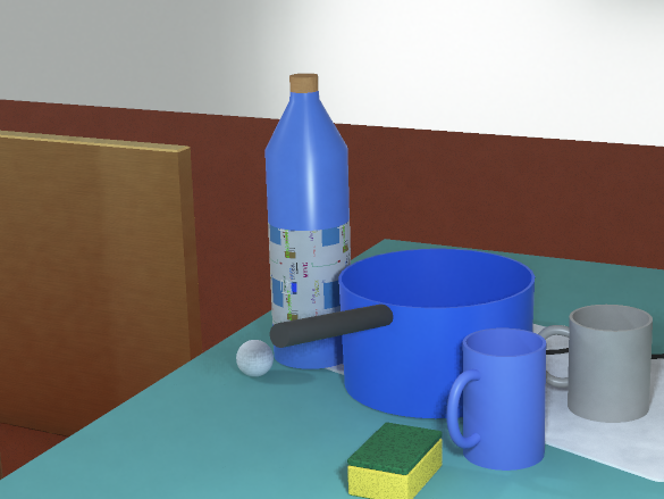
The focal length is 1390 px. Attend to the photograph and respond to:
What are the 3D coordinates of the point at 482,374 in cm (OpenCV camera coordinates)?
(13.4, 11.1, 123.7)

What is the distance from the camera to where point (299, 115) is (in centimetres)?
144.3

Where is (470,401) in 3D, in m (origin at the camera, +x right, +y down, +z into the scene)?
(0.125, 0.137, 1.256)

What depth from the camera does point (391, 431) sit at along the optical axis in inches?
49.57

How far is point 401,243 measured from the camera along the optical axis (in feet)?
6.412

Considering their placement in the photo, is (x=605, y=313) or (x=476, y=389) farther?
(x=605, y=313)

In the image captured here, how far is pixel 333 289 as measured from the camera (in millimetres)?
1481

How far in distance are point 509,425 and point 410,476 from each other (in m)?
0.111

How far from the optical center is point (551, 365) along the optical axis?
1.490 metres

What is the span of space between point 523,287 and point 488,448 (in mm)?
250

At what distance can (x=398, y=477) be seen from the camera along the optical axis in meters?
1.188

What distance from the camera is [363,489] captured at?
1.206 meters

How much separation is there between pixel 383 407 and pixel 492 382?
0.583 feet

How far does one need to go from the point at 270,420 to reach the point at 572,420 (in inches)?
11.65

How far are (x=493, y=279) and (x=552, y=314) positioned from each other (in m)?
0.185

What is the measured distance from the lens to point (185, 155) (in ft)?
9.315

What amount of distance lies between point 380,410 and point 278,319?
7.08 inches

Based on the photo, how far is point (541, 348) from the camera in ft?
4.075

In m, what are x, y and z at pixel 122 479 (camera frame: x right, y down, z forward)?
(-0.191, 0.208, 1.260)
